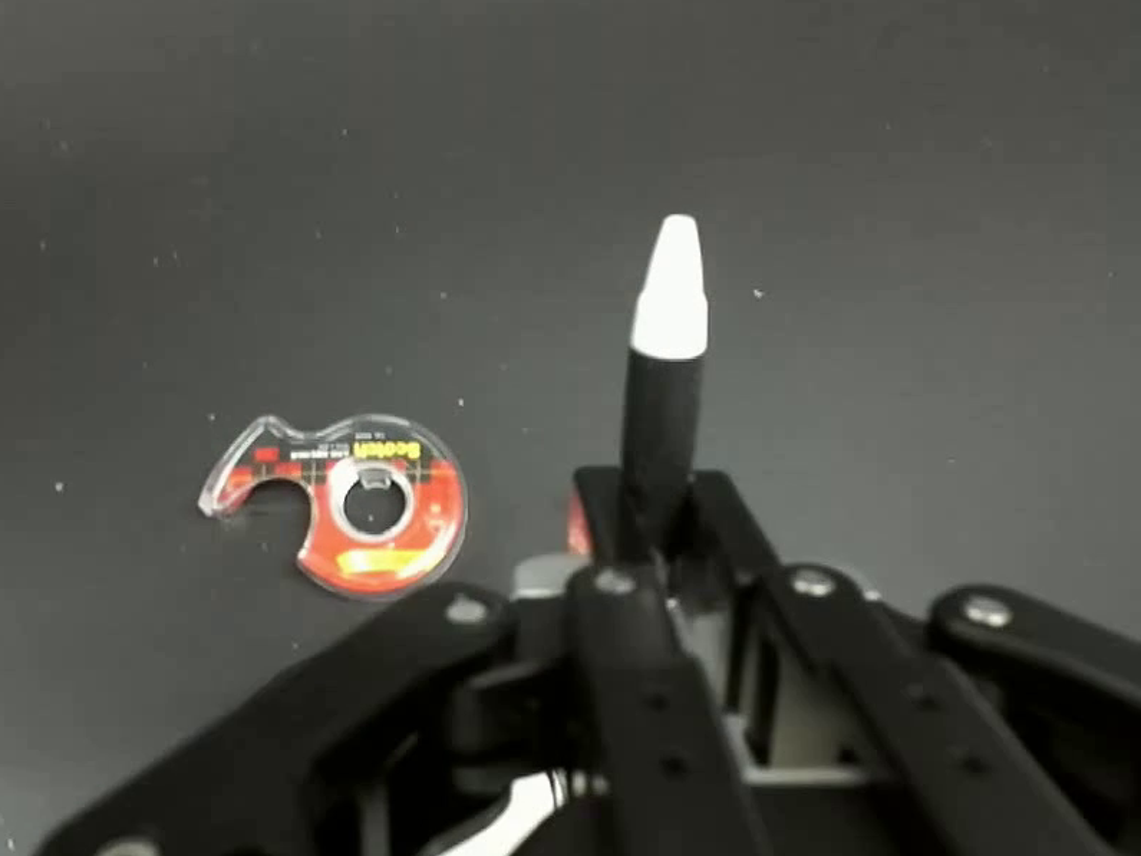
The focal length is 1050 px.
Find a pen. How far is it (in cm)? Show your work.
Pixel: (670, 303)
Endpoints: (627, 379), (699, 387)
Span in the image = sqrt((699 - 627)^2 + (387 - 379)^2) = 72 px
Actual span: about 1.0 cm
Distance = focal length * actual span / span in the image = 1050 * 1.0 / 72 = 14.6 cm
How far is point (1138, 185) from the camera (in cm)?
44.3
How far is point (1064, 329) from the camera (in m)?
0.42
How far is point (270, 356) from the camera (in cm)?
40.0
